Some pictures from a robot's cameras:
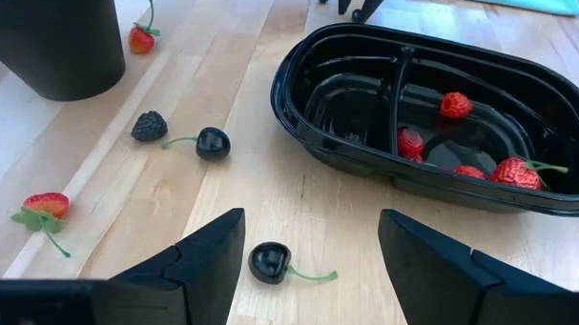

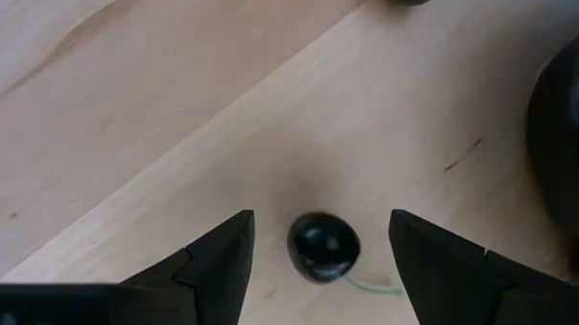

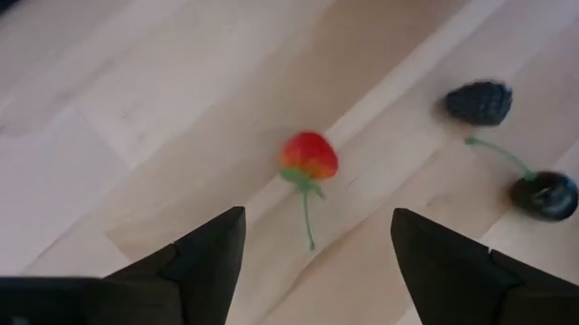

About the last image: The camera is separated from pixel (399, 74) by 160 millimeters.
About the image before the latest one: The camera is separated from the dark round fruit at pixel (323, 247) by 107 millimeters.
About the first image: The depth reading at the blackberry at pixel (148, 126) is 237 millimeters.
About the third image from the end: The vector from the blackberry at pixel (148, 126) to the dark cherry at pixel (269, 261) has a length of 143 millimeters.
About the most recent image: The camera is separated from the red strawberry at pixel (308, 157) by 134 millimeters.
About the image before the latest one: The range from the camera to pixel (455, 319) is 70 millimeters.
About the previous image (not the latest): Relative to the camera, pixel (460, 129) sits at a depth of 131 millimeters.
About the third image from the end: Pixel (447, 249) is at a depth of 73 millimeters.
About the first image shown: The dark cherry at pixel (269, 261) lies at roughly 178 millimeters from the camera.
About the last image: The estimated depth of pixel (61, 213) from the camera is 139 millimeters.
